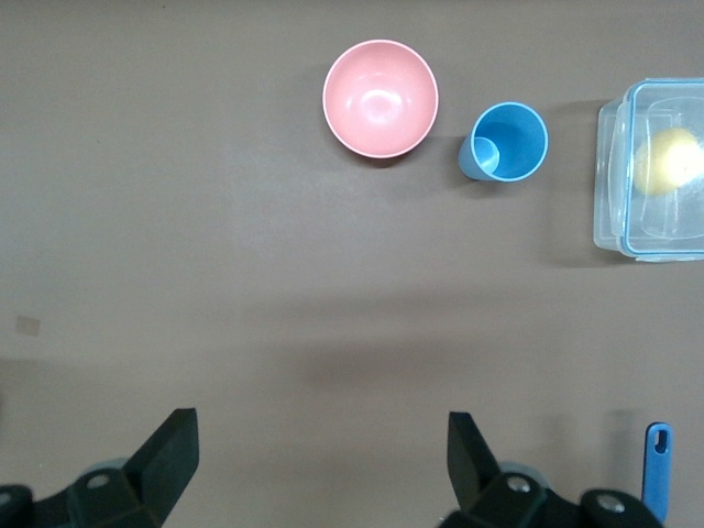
Provide the 3D position vector of the blue cup in the camera's frame, axes x right, y down, z forward, in meters.
Answer:
(0.189, -0.148, 0.537)
